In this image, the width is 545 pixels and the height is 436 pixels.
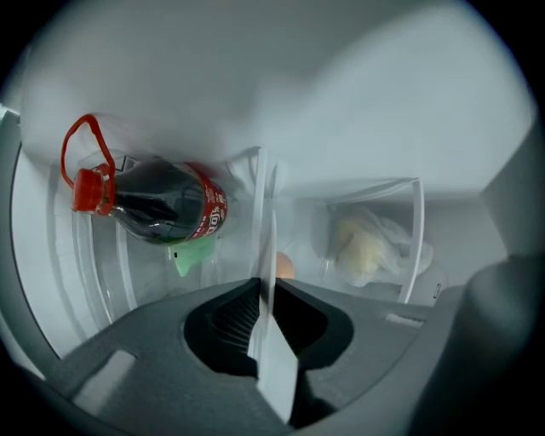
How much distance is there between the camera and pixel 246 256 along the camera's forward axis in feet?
1.259

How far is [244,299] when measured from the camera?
8.1 cm

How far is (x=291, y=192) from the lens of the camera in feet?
0.955

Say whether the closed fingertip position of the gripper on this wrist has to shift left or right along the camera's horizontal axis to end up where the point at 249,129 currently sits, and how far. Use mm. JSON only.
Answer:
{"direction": "left", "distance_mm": 25}

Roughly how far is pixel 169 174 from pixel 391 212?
51.1 centimetres

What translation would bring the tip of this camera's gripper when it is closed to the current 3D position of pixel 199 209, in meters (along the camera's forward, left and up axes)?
(0.027, 0.092, 0.063)

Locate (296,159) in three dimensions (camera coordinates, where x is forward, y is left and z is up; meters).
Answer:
(0.131, -0.027, 0.062)

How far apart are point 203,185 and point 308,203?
1.007 feet

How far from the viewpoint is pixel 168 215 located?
0.107 m

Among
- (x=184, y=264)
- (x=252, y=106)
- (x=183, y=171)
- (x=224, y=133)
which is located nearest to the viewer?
(x=252, y=106)

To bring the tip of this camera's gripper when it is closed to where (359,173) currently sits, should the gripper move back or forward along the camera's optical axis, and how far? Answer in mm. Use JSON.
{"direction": "forward", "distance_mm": 31}

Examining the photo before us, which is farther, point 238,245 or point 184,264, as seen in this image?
point 238,245

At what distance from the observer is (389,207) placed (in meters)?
0.305

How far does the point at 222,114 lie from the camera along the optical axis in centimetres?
6.9

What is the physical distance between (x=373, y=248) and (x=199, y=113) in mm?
329

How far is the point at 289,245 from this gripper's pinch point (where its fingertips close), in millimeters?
283

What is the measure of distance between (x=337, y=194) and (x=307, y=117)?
235 mm

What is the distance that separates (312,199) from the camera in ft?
1.177

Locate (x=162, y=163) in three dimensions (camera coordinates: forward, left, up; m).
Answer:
(0.108, 0.119, 0.059)

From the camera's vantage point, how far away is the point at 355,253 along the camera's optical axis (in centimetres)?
25.2

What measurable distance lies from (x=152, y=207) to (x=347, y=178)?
23.3cm

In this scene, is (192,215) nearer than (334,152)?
No

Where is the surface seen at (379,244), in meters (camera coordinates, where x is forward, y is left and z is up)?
(0.219, -0.224, -0.058)

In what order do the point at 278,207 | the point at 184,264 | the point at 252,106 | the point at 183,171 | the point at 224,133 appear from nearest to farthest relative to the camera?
the point at 252,106 < the point at 224,133 < the point at 183,171 < the point at 184,264 < the point at 278,207

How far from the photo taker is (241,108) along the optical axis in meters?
0.064

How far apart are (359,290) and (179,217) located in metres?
0.559

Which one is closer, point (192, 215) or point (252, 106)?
point (252, 106)
